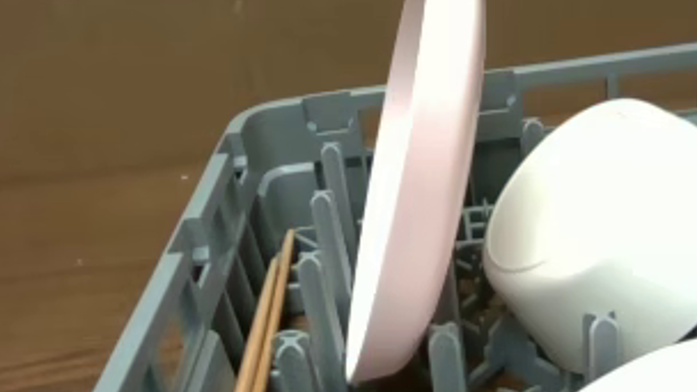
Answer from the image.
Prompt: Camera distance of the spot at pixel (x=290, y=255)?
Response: 44.7 centimeters

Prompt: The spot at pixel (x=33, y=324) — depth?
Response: 47.1 centimeters

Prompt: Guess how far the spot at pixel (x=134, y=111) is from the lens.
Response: 64.6 centimeters

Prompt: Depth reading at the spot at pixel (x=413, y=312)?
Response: 23.9 centimeters

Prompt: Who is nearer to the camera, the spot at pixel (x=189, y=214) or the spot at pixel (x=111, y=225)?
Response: the spot at pixel (x=189, y=214)

